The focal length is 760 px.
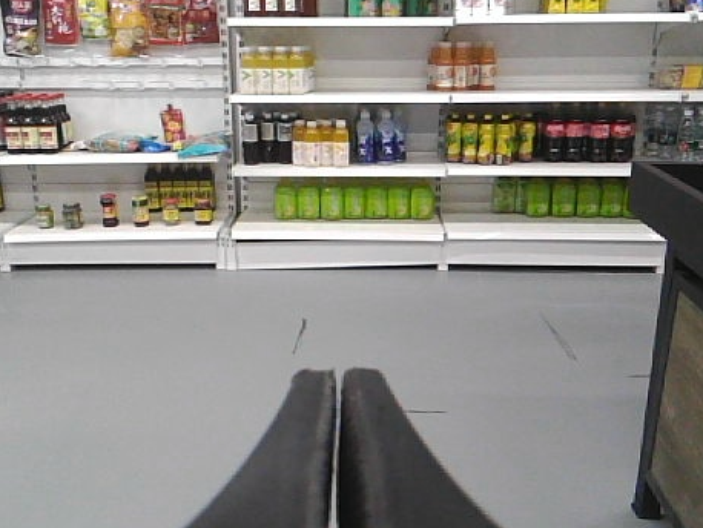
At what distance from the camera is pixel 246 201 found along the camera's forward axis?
3404 millimetres

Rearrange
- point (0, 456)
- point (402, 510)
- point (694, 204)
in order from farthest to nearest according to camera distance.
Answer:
point (0, 456) → point (694, 204) → point (402, 510)

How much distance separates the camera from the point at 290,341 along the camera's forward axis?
2438 millimetres

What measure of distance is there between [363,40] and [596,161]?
1087mm

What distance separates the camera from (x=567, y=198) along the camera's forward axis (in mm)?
3228

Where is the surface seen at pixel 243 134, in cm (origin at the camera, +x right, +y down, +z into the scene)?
(-44.6, -53.3, 308.8)

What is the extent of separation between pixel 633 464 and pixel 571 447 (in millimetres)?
139

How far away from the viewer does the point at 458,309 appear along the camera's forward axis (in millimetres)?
2698

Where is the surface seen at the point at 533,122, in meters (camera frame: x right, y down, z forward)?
(0.742, -0.582, 3.103)

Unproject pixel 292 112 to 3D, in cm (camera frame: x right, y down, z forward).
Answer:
(-24.7, -62.8, 312.4)

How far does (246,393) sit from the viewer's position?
210.5 cm

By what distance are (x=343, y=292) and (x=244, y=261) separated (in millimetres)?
490

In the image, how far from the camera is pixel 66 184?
11.083 ft

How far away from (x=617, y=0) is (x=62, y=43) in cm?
230.6

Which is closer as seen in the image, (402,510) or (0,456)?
(402,510)

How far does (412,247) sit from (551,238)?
556mm

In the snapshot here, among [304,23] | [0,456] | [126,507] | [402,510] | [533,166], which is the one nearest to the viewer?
[402,510]

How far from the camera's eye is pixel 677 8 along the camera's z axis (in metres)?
3.011

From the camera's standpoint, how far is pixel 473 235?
306.3cm

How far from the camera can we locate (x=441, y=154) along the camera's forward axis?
10.818 feet

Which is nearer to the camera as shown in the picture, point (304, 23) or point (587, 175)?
point (304, 23)

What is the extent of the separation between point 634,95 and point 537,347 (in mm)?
1190

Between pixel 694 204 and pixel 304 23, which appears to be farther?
pixel 304 23
